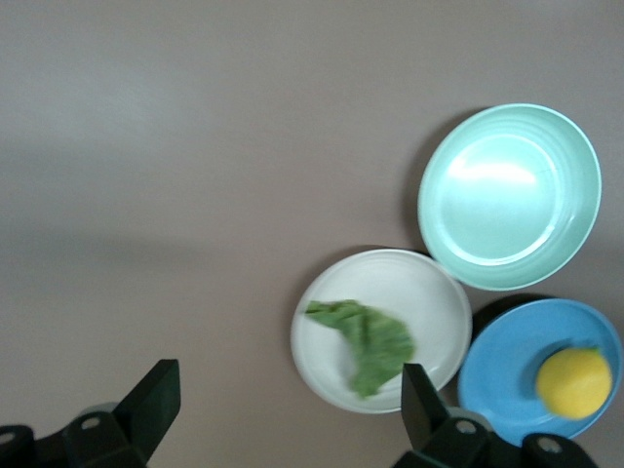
Input: left or right to line up w/ the lemon?
Output: Right.
Input: how far do I still have to push forward to be even with the beige plate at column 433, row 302
In cm, please.
Output: 26.6 centimetres.
Input: What left-right shift would put the TCP in line with the lettuce, in cm?
Output: 6.8 centimetres right.
Input: For alignment with the beige plate, what lateral step should the arm take, in cm?
Output: 14.5 centimetres right.
